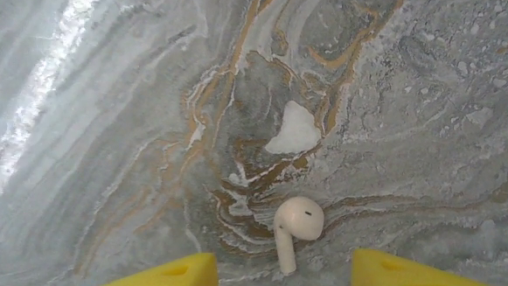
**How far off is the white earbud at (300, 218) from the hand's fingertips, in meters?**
0.030 meters

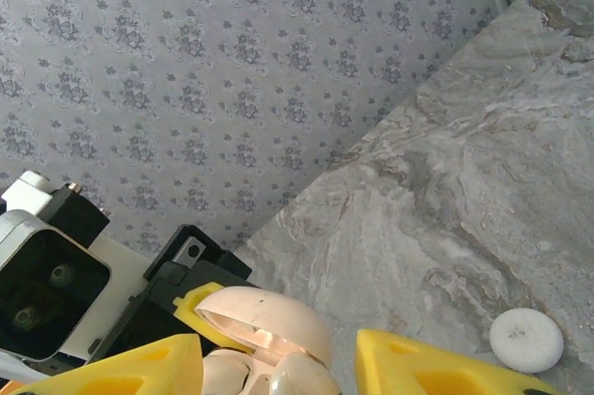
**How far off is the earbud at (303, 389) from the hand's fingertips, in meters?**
0.027 meters

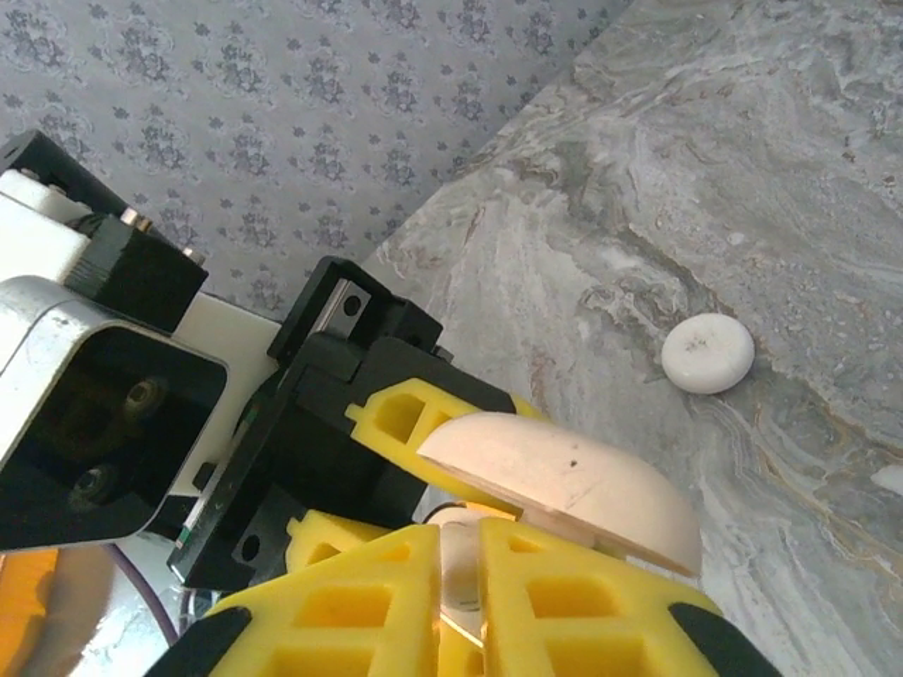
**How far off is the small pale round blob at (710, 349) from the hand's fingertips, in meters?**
0.258 meters

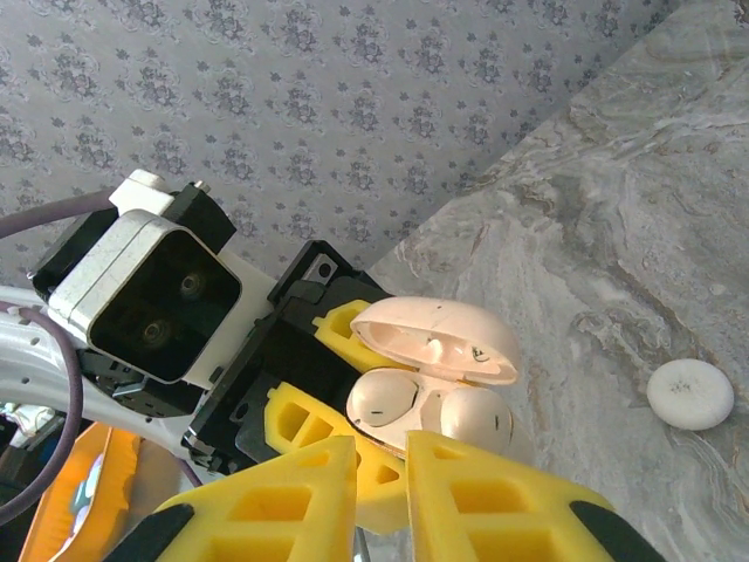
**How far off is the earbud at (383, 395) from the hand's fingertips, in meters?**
0.038 meters

